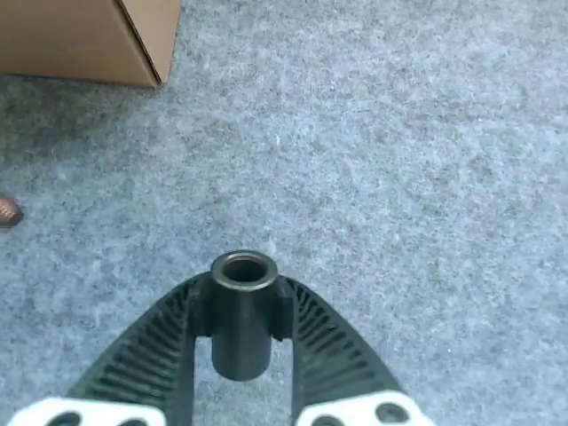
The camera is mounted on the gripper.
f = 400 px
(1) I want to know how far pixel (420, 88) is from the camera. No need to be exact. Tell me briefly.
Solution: 18 cm from the camera.
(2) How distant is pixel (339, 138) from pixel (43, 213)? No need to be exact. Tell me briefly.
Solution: They're about 13 cm apart.
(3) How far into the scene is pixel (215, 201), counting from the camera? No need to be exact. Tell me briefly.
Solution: It's 16 cm away.
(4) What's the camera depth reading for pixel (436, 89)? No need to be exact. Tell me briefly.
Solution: Pixel (436, 89) sits about 18 cm away.
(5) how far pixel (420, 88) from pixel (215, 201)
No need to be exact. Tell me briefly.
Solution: It comes to 10 cm.
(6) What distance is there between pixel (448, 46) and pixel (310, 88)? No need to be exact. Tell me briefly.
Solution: I'd say 7 cm.
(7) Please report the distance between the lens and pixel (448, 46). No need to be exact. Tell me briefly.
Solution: 18 cm from the camera.
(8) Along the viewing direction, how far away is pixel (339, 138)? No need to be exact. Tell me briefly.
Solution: Approximately 17 cm.
